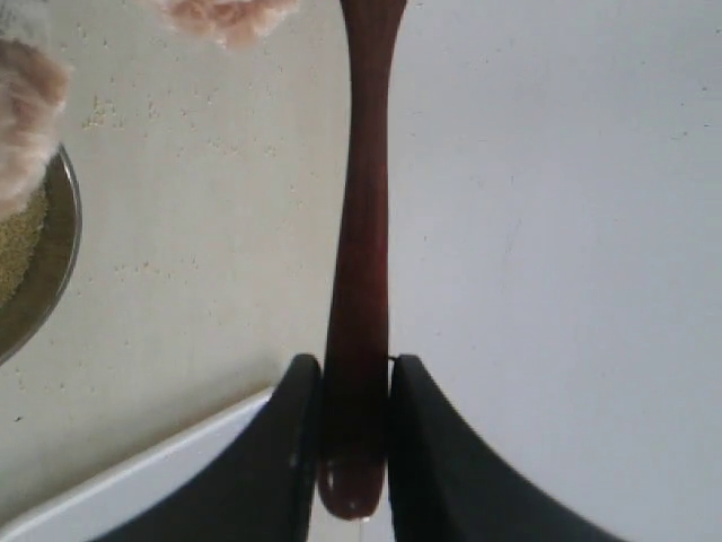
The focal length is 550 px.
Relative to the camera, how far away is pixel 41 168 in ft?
0.476

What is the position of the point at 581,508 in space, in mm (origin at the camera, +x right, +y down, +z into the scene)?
(200, 235, 505)

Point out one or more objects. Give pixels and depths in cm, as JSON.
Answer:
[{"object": "wooden spoon", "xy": [358, 248], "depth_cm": 11.1}]

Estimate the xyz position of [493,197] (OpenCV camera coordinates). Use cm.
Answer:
(11.7, -4.3, 48.4)

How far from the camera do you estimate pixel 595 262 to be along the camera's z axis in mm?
444

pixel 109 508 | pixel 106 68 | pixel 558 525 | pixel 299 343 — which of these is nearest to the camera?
pixel 558 525

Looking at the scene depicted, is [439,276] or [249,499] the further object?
[439,276]

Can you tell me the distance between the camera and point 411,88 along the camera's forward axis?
50.7 centimetres

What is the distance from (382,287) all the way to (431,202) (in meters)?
0.422

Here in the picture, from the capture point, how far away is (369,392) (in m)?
0.105

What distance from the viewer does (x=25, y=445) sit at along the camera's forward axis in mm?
322

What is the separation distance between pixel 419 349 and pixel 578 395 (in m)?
0.162

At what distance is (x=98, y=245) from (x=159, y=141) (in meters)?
0.074

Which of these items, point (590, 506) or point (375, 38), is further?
point (590, 506)

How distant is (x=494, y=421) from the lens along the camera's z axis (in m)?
0.545

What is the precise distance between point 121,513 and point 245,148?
0.886 feet

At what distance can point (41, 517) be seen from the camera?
0.332 m

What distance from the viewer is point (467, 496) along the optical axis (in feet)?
0.226
